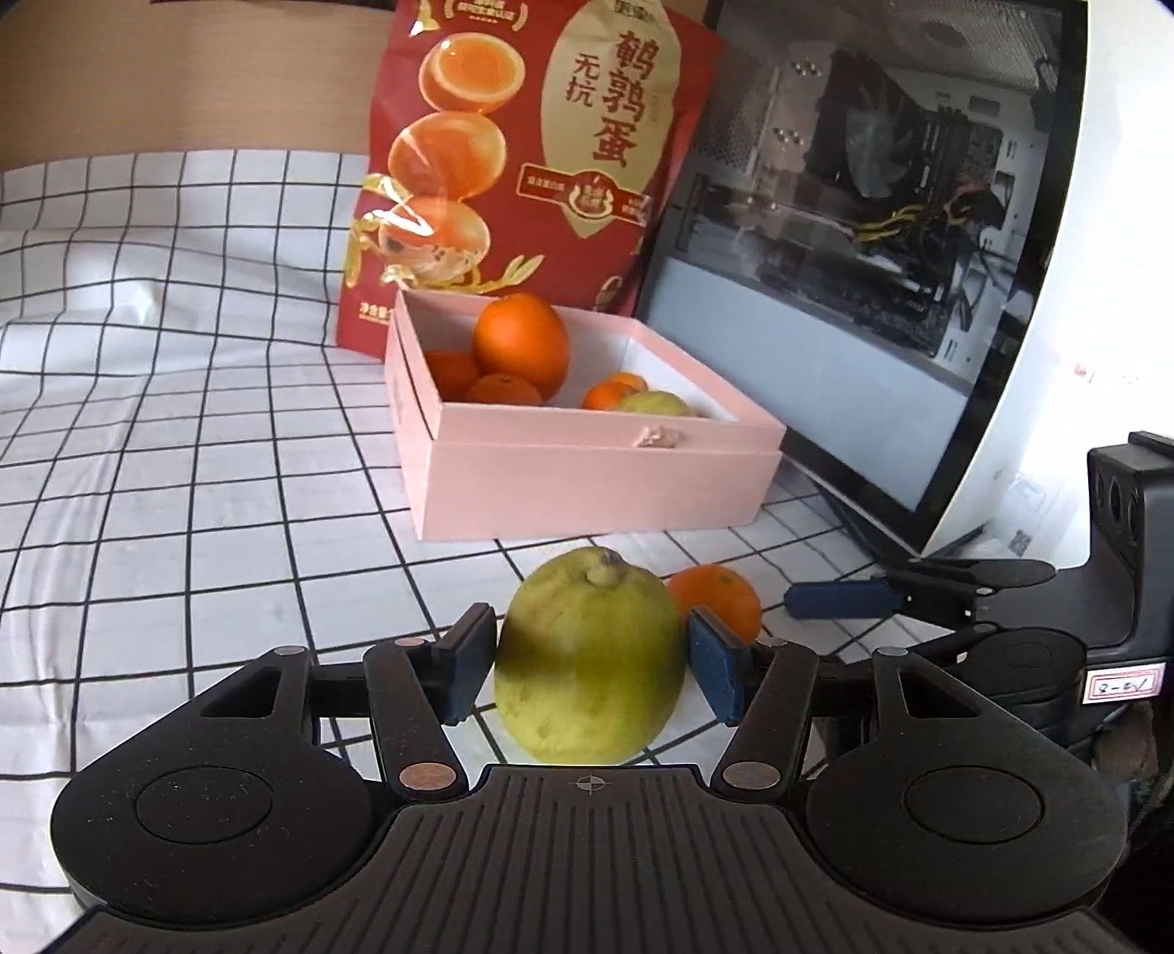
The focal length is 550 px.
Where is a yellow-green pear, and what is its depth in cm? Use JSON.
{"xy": [591, 660], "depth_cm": 11.9}
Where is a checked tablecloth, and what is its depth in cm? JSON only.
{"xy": [183, 439], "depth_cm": 24.8}
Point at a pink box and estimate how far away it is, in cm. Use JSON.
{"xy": [594, 478], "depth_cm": 25.6}
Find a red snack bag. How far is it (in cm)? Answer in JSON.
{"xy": [535, 161], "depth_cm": 35.7}
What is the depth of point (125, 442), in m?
0.227
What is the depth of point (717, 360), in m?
0.442
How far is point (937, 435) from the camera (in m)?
0.288
